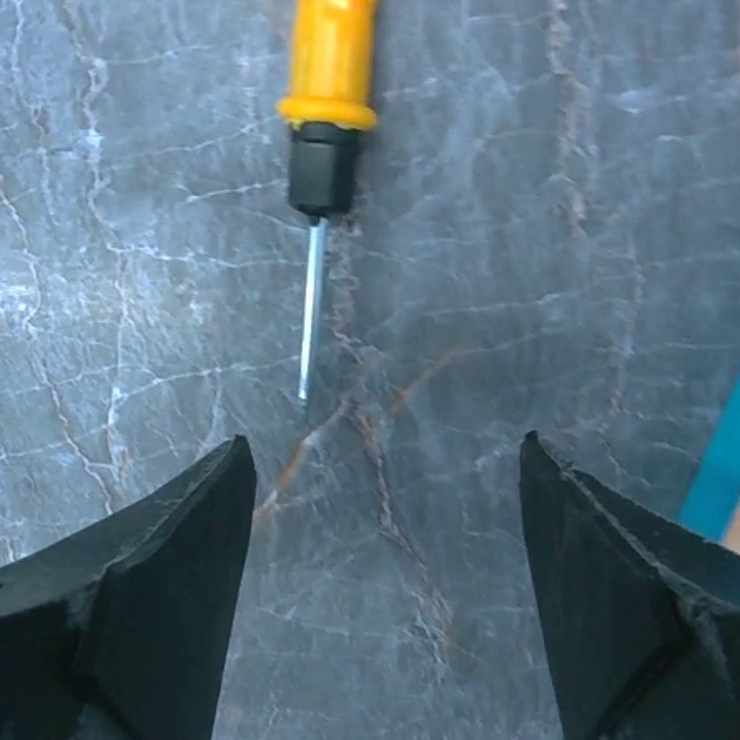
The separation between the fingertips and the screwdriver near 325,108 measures 6.9 centimeters.
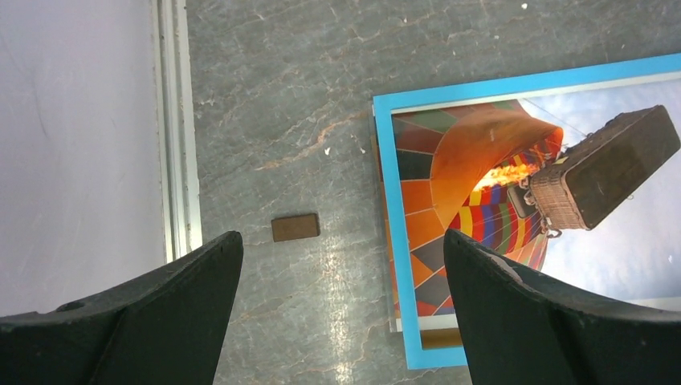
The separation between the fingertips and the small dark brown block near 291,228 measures 31.7 centimeters.
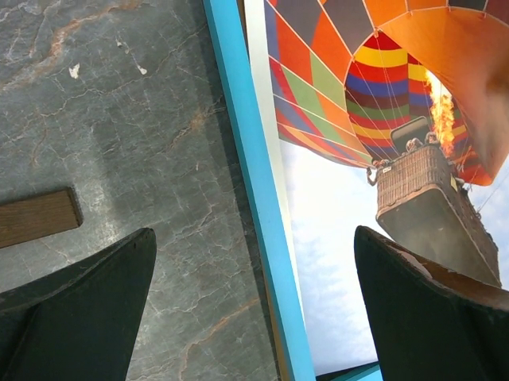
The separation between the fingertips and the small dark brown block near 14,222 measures 18.8 centimeters.
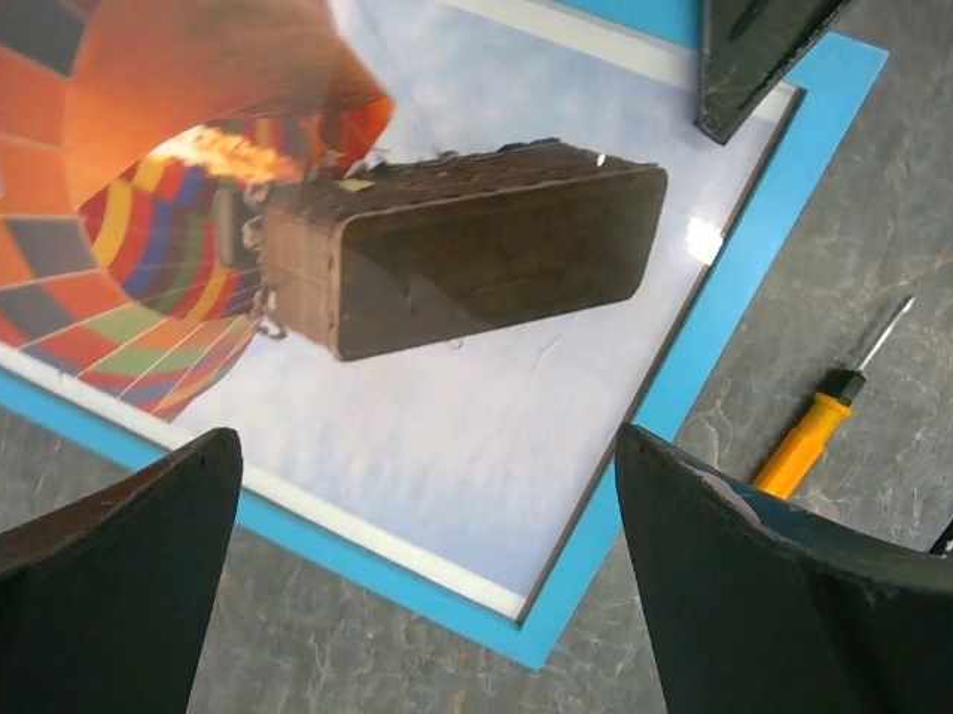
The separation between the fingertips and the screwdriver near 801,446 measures 26.4 centimeters.
